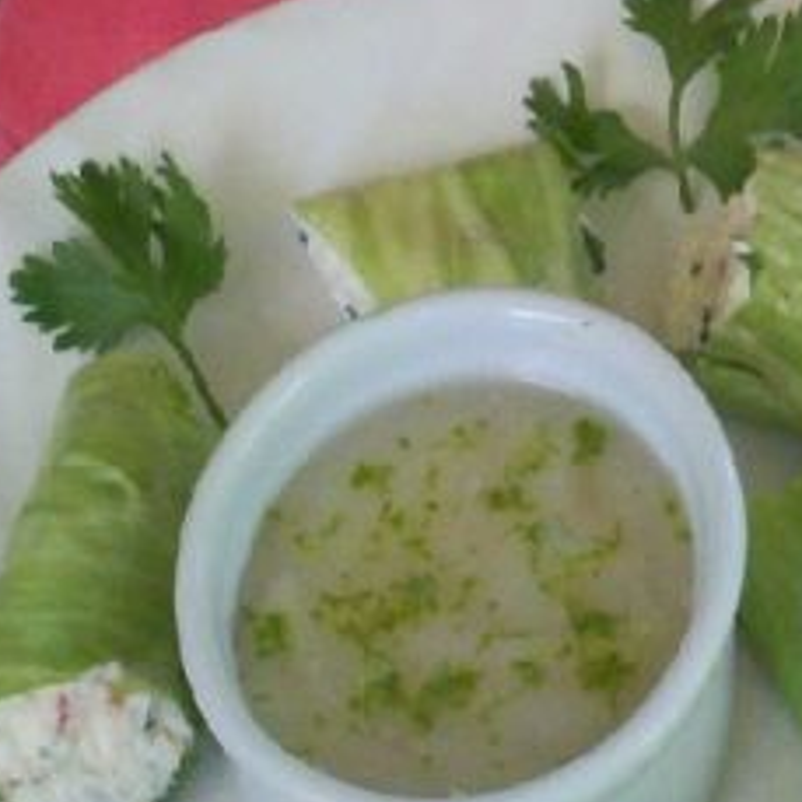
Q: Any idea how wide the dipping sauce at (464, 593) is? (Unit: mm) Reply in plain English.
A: 72 mm wide.
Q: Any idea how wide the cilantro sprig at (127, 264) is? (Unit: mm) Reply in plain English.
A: 33 mm wide.
